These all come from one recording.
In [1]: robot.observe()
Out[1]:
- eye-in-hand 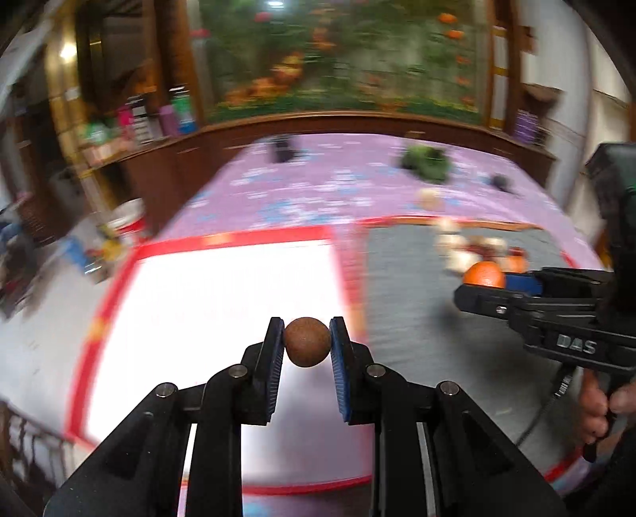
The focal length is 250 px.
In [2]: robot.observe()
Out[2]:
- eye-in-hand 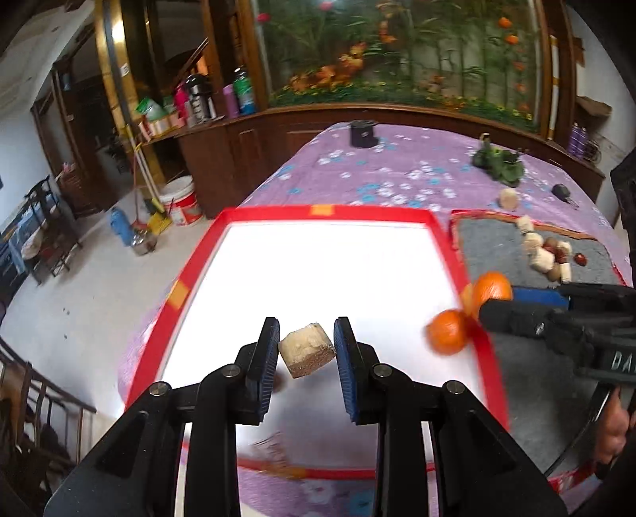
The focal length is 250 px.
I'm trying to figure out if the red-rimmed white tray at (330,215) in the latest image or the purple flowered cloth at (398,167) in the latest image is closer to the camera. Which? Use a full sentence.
The red-rimmed white tray at (330,215) in the latest image and the purple flowered cloth at (398,167) in the latest image differ in depth, and the closer of them is the red-rimmed white tray.
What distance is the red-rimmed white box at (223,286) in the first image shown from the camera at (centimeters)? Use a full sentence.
In camera coordinates, the red-rimmed white box at (223,286) in the first image shown has a depth of 25.5 cm.
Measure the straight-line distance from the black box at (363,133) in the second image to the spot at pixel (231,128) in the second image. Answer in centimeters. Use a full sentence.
The real-world distance between the black box at (363,133) in the second image and the spot at pixel (231,128) in the second image is approximately 110.6 cm.
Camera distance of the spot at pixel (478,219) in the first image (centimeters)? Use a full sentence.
The depth of the spot at pixel (478,219) in the first image is 31.1 cm.
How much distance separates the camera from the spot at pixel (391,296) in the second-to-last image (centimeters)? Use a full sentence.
The z-distance from the camera to the spot at pixel (391,296) in the second-to-last image is 23.4 cm.
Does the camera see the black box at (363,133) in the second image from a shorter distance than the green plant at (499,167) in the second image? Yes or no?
No
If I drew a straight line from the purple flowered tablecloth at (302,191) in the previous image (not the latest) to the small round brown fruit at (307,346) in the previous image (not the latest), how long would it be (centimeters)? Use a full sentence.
Between the purple flowered tablecloth at (302,191) in the previous image (not the latest) and the small round brown fruit at (307,346) in the previous image (not the latest), the distance is 35.7 cm.
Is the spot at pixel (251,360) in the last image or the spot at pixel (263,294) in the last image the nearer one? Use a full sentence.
In the comparison between the spot at pixel (251,360) in the last image and the spot at pixel (263,294) in the last image, the closer to the camera is the spot at pixel (251,360) in the last image.
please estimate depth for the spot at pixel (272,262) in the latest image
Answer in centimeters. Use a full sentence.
In camera coordinates, the spot at pixel (272,262) in the latest image has a depth of 25.6 cm.
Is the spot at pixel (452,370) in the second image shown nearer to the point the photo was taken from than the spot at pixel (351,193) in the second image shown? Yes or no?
Yes
